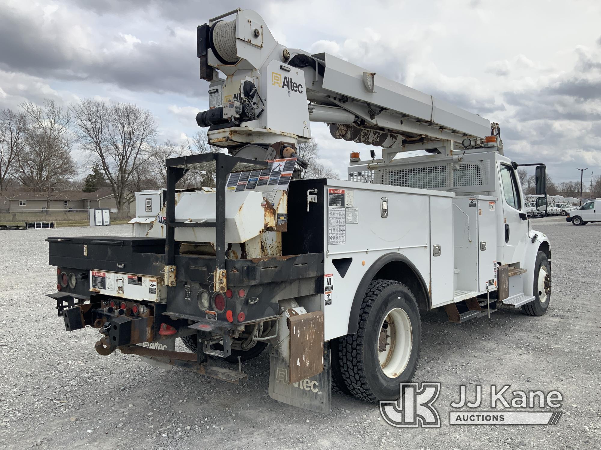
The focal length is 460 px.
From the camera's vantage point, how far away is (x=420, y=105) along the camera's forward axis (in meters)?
6.15

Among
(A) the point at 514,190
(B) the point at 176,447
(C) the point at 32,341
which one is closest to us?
(B) the point at 176,447

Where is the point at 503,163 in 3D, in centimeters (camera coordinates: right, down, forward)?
(299, -91, 672)

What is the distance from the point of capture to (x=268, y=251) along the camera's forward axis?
3.44m

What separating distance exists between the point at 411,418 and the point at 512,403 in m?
1.06

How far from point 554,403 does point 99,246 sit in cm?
425

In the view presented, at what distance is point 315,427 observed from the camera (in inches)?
145

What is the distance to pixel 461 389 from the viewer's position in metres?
4.48

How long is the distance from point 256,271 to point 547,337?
16.8 ft

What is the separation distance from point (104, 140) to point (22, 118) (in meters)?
8.63

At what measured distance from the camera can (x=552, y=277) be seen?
11.3 m

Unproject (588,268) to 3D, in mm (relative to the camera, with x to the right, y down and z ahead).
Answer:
(7948, 1208, 12609)

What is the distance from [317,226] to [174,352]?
154cm

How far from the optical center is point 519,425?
378cm

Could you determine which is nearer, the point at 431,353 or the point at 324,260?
the point at 324,260

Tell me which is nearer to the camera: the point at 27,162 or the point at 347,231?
the point at 347,231

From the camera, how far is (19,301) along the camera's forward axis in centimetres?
840

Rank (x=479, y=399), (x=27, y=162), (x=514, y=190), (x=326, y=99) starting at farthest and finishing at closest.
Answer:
(x=27, y=162) → (x=514, y=190) → (x=326, y=99) → (x=479, y=399)

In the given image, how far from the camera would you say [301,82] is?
14.6ft

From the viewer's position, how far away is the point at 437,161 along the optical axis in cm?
682

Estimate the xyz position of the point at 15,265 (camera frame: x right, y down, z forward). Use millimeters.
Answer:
(-8164, 1148, 13062)

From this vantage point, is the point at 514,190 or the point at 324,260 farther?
the point at 514,190

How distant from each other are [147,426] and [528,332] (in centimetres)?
538
